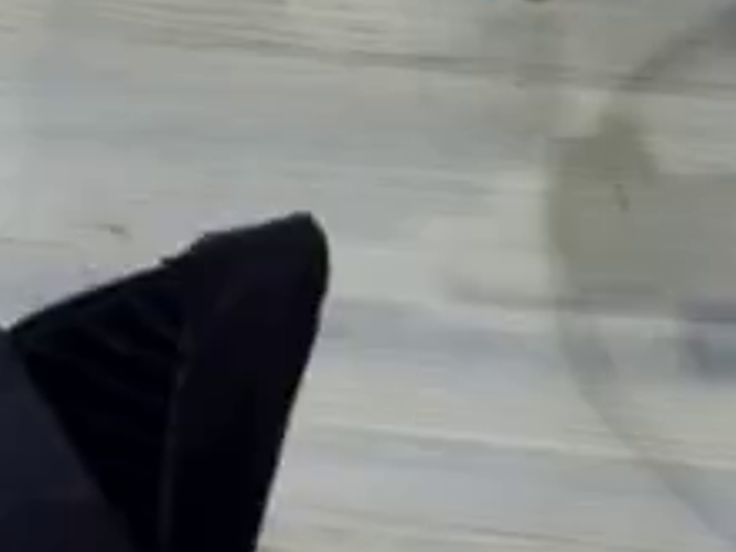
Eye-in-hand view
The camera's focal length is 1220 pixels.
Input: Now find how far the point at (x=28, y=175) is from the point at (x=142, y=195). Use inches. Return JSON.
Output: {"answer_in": 1.8}
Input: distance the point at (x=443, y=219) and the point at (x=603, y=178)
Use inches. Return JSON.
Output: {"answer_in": 2.6}
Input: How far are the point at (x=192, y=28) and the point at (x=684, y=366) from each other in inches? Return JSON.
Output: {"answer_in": 9.3}
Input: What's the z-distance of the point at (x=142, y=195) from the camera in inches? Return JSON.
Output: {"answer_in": 20.1}
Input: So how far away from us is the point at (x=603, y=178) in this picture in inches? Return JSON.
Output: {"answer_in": 18.5}
